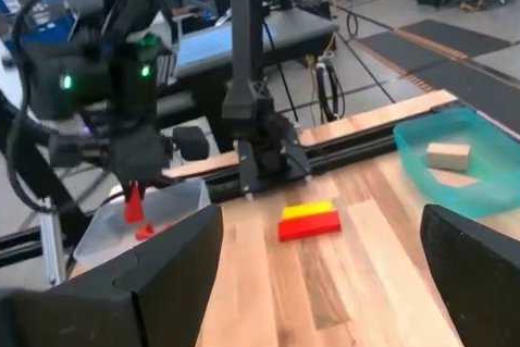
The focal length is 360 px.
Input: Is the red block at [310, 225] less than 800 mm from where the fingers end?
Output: yes
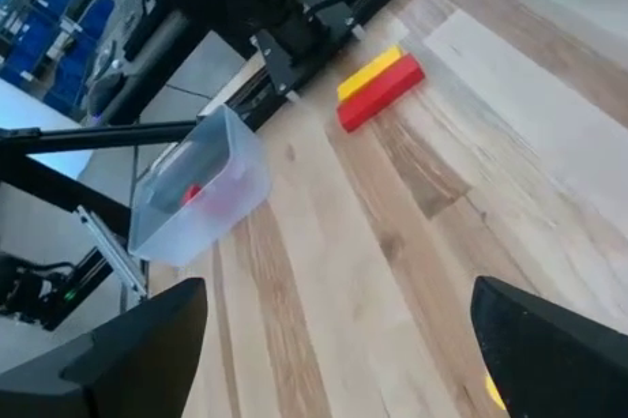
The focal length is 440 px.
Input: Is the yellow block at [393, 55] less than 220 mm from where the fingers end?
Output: no
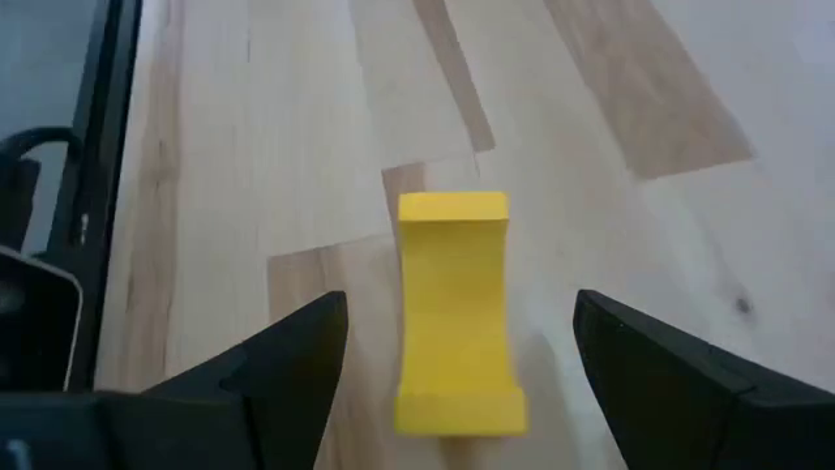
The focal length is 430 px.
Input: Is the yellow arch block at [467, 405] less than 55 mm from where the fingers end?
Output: yes
